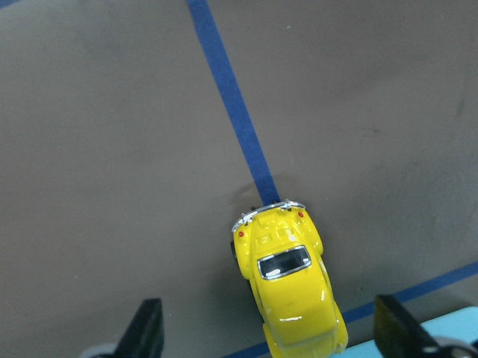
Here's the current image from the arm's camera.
the car lateral position vs fingertips: 0.6 cm right
the car forward separation from fingertips along the gripper's pointing direction: 1.7 cm
the car vertical alignment error from the tool axis, hand camera: 2.2 cm up
